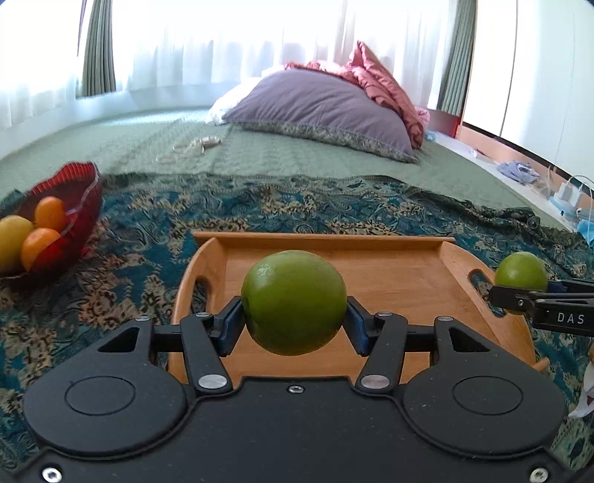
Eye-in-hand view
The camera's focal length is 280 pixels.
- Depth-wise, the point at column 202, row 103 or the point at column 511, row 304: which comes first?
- The point at column 511, row 304
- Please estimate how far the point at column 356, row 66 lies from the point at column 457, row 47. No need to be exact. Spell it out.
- Nine hundred fifty-one millimetres
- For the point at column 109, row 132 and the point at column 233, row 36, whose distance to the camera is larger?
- The point at column 233, row 36
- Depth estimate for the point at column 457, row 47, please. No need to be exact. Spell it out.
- One thousand two hundred forty-seven millimetres
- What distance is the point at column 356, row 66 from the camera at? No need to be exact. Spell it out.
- One thousand millimetres
